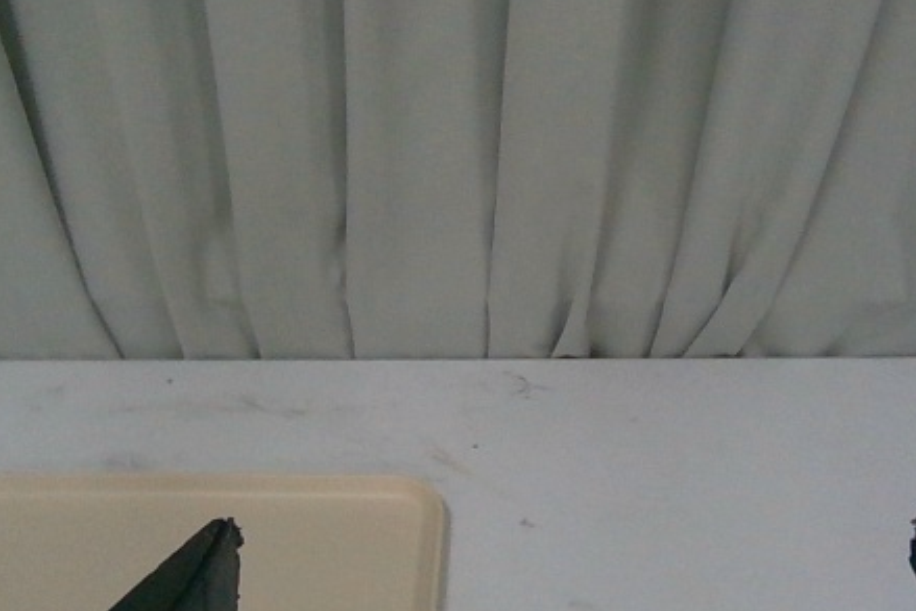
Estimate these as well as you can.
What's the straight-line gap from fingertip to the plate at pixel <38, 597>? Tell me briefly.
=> The plate at pixel <38, 597> is located 41 centimeters from the end effector's fingertips.
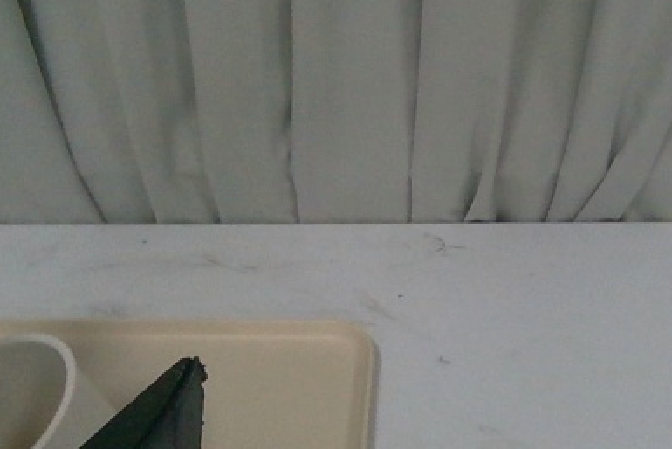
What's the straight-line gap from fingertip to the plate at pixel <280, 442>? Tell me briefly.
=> The plate at pixel <280, 442> is located 34 centimeters from the end effector's fingertips.
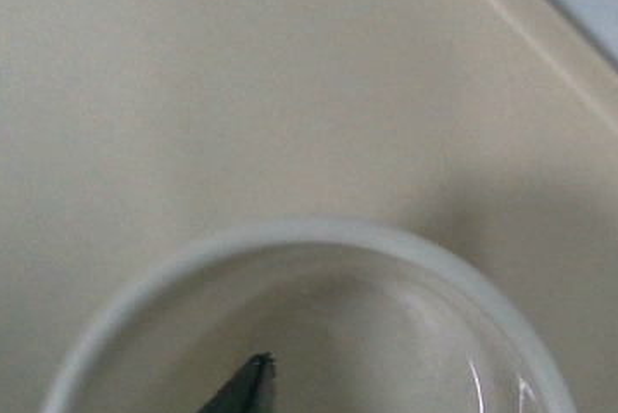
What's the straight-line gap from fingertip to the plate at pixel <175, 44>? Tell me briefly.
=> The plate at pixel <175, 44> is located 17 centimeters from the end effector's fingertips.
